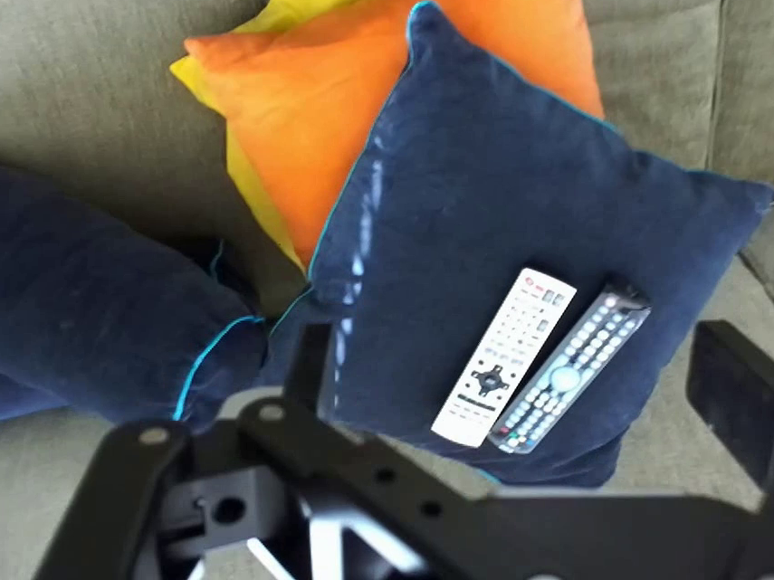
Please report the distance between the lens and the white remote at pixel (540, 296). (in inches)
22.6
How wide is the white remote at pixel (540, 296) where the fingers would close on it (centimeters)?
5.2
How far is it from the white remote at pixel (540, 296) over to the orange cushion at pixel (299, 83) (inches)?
11.9
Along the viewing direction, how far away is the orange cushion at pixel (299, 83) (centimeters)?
63.9
